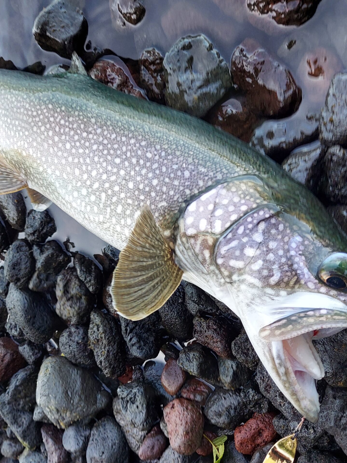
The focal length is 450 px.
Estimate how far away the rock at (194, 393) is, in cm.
41.7
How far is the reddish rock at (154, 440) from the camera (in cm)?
40.3
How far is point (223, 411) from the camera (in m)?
0.38
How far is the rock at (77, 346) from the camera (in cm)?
51.8
